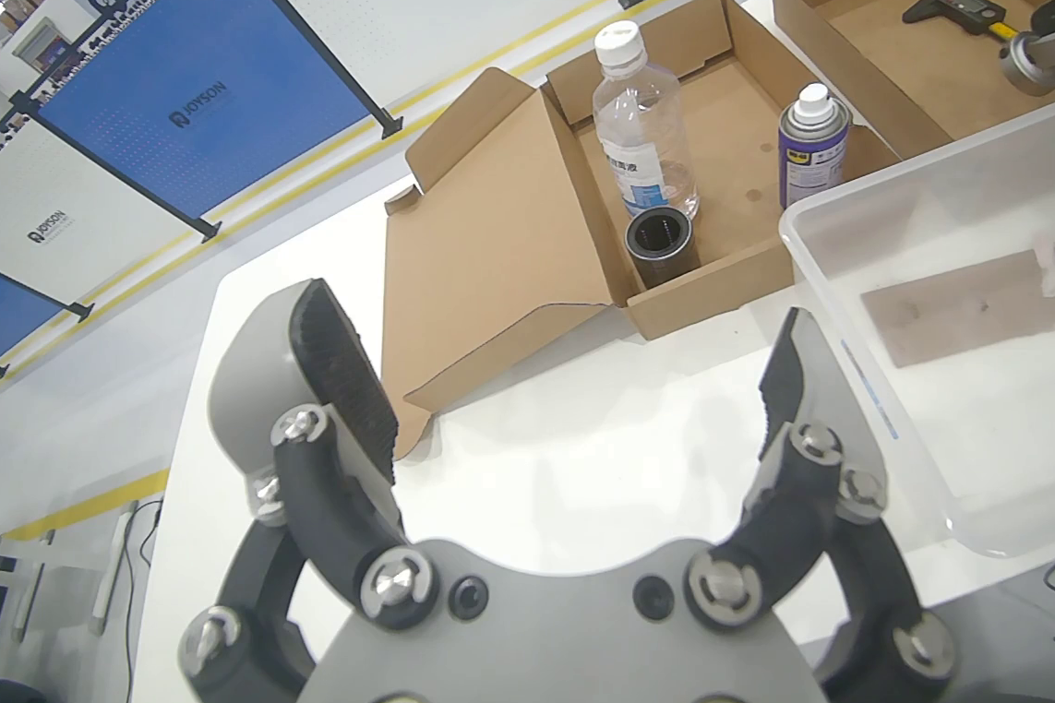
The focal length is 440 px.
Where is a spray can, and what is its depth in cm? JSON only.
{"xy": [813, 129], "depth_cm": 28.8}
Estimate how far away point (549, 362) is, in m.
0.394
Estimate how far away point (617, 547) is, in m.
0.302
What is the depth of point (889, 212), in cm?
28.1
